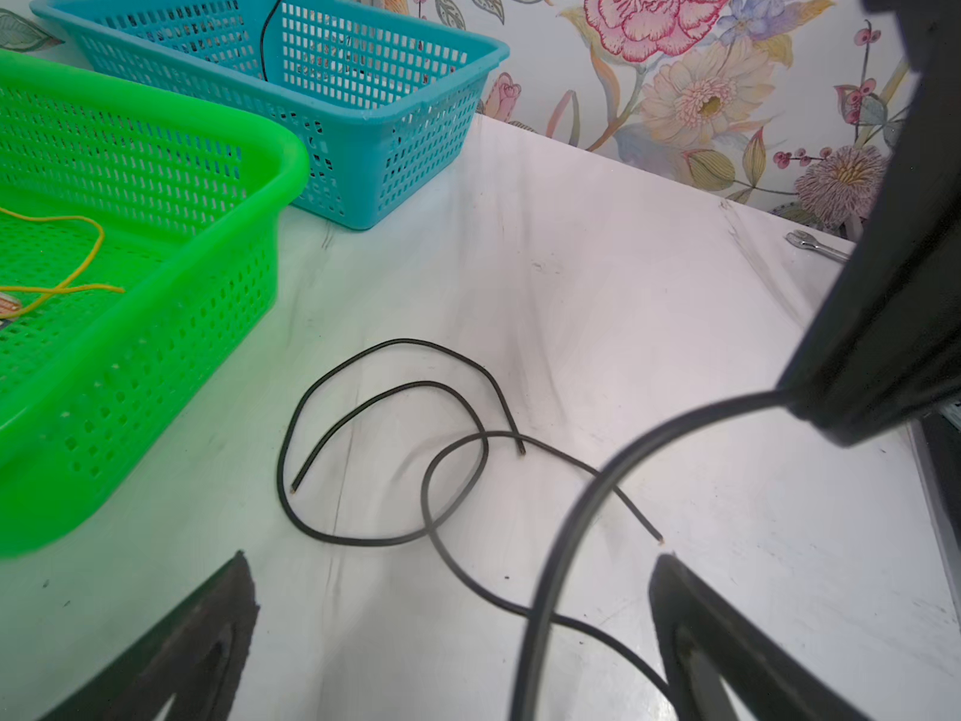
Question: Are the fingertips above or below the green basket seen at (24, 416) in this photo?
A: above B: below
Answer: B

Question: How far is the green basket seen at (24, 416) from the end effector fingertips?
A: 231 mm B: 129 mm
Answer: B

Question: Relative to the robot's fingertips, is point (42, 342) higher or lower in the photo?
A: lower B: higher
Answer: B

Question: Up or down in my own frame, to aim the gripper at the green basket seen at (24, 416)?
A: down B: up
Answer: B

